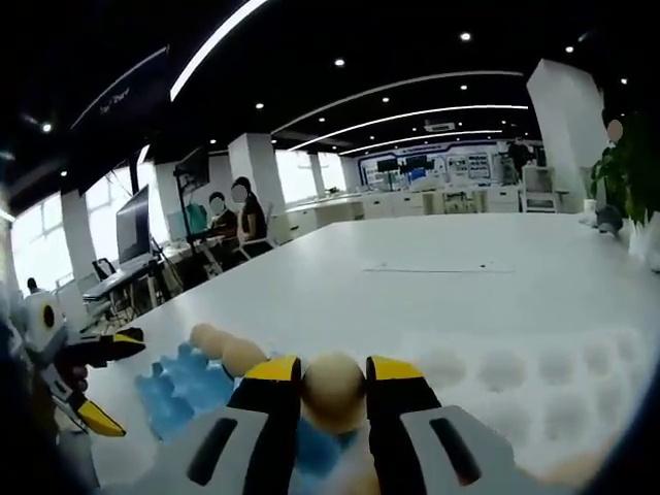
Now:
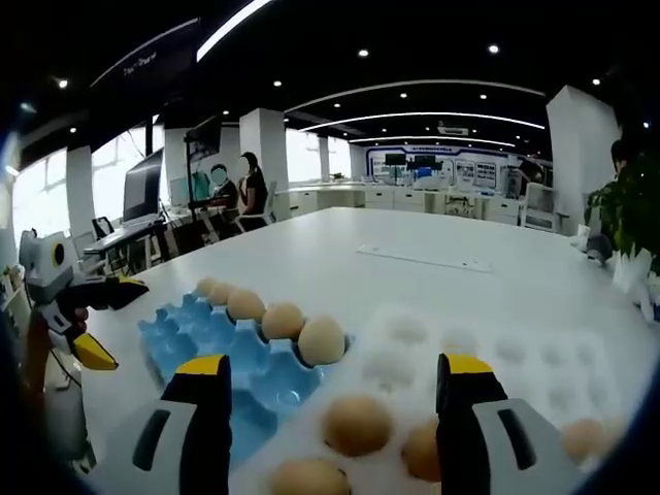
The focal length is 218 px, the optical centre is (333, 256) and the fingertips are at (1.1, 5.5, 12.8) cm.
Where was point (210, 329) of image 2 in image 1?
[207, 387]
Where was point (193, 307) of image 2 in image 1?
[189, 360]
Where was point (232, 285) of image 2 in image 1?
[228, 333]
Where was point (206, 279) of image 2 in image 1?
[201, 327]
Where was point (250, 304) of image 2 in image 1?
[247, 356]
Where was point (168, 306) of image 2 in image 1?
[163, 360]
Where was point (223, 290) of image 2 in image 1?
[215, 341]
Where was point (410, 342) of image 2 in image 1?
[453, 380]
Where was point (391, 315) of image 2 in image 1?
[414, 348]
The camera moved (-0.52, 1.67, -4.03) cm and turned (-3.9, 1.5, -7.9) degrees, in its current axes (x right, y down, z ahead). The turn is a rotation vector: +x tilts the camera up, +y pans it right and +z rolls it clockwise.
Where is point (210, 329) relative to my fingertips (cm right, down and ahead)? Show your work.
Same point in image 1: (207, 387)
Lens distortion: too large to triangulate
Estimated depth ≈ 19.8 cm
Right of the camera ≈ -13.1 cm
Down from the camera ≈ 7.9 cm
From the fingertips = (right, down, depth) − fingertips = (-13.1, 7.9, 19.8) − (1.1, 5.5, 12.8) = (-14.2, 2.4, 7.0) cm
If I closed now, would that point be between the fingertips? no
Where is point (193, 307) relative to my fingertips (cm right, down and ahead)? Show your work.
Same point in image 1: (189, 360)
Lens distortion: too large to triangulate
Estimated depth ≈ 22.8 cm
Right of the camera ≈ -17.6 cm
Down from the camera ≈ 6.5 cm
From the fingertips = (right, down, depth) − fingertips = (-17.6, 6.5, 22.8) − (1.1, 5.5, 12.8) = (-18.7, 1.0, 10.0) cm
If I closed now, would that point be between the fingertips? no
